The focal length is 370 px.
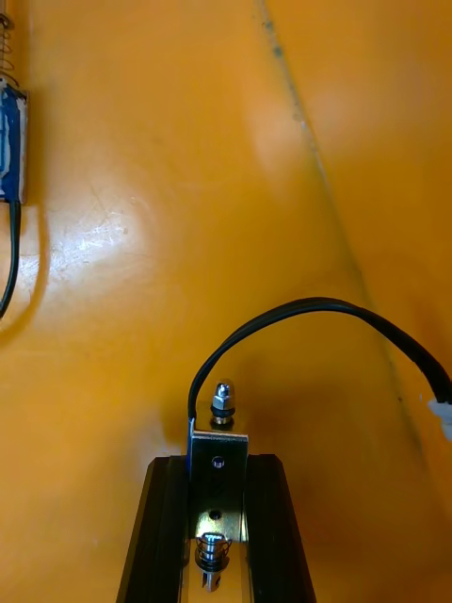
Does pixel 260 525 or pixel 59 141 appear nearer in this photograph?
pixel 260 525

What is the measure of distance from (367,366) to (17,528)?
12.5 centimetres

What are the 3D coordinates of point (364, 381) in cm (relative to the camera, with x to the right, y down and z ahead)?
(4.5, 2.7, 11.3)

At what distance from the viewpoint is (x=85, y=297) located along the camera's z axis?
10.7 cm

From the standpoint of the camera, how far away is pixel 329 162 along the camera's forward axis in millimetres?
102

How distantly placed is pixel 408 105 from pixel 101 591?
7.09 inches

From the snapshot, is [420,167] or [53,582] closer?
[420,167]

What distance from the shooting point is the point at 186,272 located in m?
0.11

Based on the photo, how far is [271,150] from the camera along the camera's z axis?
0.331 ft

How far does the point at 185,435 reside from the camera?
115 mm

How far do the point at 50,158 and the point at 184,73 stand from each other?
0.04 meters

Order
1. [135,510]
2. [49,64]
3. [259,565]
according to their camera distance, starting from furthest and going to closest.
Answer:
[135,510]
[49,64]
[259,565]

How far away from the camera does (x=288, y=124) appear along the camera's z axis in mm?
100

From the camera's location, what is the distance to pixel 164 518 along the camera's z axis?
0.08 meters

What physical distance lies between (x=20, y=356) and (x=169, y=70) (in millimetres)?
91

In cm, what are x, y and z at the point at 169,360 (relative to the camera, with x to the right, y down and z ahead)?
(-1.4, 2.0, 11.0)

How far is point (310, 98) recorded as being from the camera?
0.324ft
